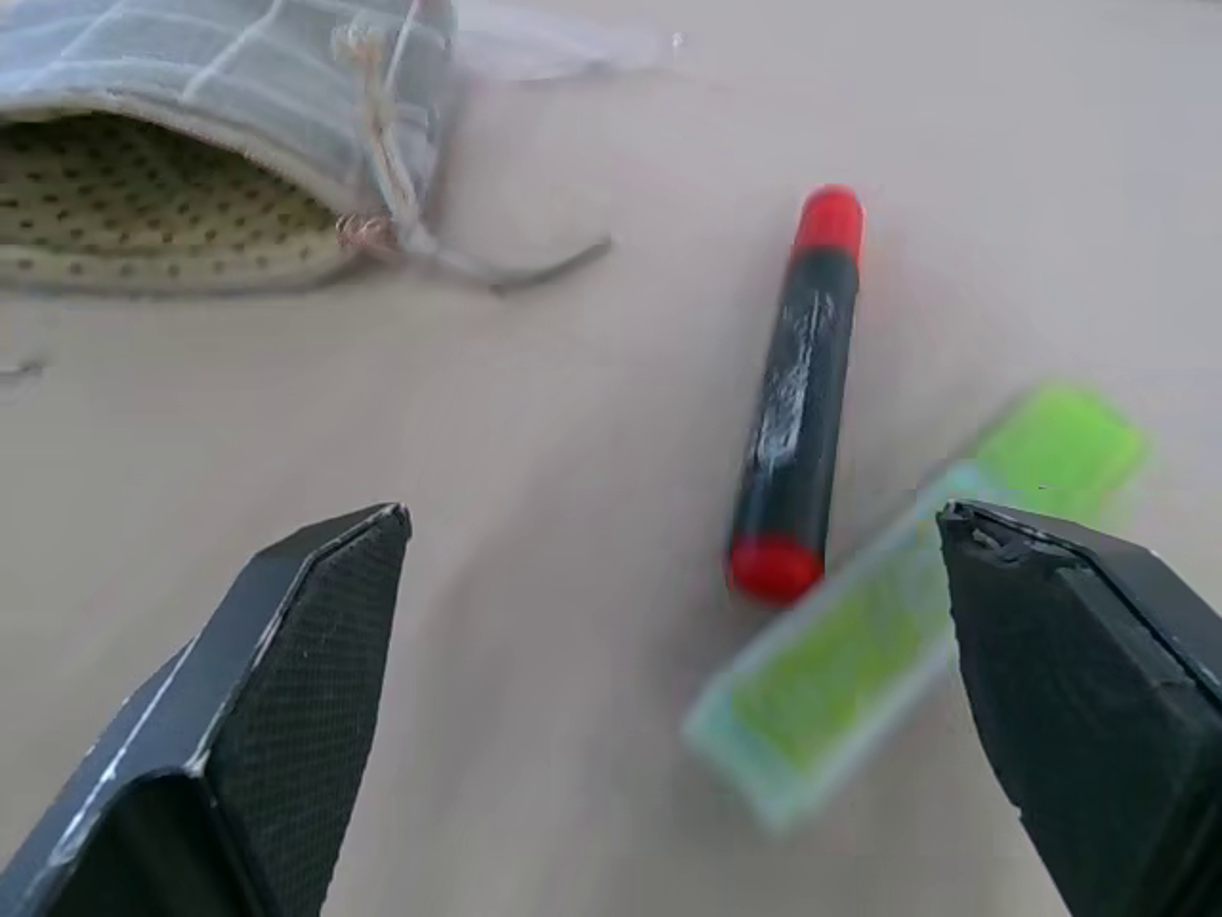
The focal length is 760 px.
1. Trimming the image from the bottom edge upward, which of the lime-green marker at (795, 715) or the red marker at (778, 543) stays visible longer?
the red marker
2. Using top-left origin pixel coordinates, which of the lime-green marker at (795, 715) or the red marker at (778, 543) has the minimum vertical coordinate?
the red marker
